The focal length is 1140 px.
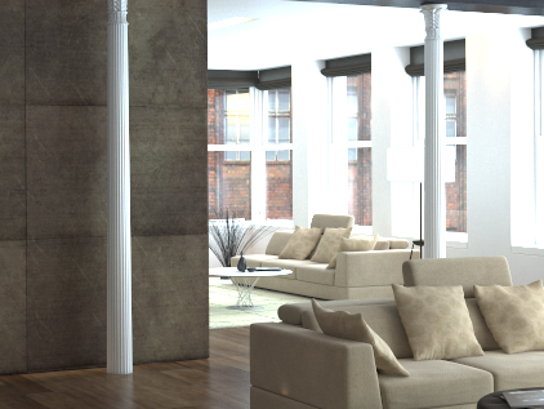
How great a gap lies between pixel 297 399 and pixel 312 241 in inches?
300

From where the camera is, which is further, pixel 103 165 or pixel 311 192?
pixel 311 192

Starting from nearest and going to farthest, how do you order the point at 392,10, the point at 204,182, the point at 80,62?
the point at 80,62 → the point at 204,182 → the point at 392,10

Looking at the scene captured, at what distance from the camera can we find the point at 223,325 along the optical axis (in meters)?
10.9

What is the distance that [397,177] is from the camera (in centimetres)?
1222

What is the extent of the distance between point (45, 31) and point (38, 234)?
1516mm

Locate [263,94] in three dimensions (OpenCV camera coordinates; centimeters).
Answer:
(-13, -168, 1756)

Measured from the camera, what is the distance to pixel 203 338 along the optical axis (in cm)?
916

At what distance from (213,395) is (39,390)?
1.20 metres

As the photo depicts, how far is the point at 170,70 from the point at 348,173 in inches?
276

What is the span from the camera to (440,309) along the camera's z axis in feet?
23.0

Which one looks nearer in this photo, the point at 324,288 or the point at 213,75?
the point at 324,288

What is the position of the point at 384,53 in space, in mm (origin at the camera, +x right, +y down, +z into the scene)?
(1377, -1867, 14384)

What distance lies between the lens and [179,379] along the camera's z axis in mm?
8253

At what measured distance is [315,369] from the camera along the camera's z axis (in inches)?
250

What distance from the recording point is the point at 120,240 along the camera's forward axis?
8.42 meters

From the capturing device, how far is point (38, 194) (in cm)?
839

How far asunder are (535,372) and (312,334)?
52.0 inches

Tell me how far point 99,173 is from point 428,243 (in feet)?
9.84

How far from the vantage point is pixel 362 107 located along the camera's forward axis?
15.4 metres

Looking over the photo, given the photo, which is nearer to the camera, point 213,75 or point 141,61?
point 141,61

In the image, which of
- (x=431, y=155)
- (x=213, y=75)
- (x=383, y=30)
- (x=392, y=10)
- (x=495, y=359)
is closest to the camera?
(x=495, y=359)

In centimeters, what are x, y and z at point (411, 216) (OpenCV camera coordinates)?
(171, 14, 1451)
